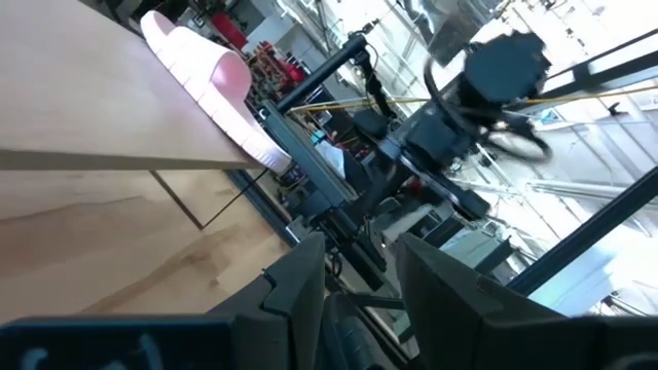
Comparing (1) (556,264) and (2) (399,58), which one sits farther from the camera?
(2) (399,58)

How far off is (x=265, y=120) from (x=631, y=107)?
3.86m

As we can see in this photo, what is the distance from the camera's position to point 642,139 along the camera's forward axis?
3.36m

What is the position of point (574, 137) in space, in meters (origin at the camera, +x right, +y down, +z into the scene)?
(2.914, -0.618, 3.967)

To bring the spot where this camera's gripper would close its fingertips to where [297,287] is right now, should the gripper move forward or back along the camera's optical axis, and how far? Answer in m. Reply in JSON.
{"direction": "back", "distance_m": 0.041}

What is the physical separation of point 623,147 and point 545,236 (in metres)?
1.52

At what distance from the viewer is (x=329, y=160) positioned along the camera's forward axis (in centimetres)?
144.7

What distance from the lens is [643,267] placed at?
341.3 centimetres

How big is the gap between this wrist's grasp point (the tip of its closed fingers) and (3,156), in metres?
0.14

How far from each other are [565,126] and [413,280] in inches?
191.42

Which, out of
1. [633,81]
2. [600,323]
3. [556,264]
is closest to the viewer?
[600,323]

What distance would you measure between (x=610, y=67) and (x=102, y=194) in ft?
8.41

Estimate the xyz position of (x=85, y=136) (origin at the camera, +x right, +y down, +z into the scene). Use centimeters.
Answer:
(-13.2, -2.8, 17.6)

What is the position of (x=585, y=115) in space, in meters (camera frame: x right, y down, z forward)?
(2.857, -0.823, 3.713)

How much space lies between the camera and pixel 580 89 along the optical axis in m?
2.19

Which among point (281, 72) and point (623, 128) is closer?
point (623, 128)

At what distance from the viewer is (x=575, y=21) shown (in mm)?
3014

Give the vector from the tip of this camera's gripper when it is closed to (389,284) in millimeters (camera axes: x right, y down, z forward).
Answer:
(176, 292, 974)

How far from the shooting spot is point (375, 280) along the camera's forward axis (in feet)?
3.58

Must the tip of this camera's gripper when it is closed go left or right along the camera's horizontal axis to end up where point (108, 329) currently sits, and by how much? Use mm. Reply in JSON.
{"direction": "left", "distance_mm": 34}

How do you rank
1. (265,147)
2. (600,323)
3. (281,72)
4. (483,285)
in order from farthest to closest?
(281,72) → (265,147) → (483,285) → (600,323)

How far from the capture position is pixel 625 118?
3.39 m

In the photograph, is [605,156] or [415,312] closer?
[415,312]

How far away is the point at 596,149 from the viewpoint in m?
3.79

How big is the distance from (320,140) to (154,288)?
1223mm

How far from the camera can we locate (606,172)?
3868mm
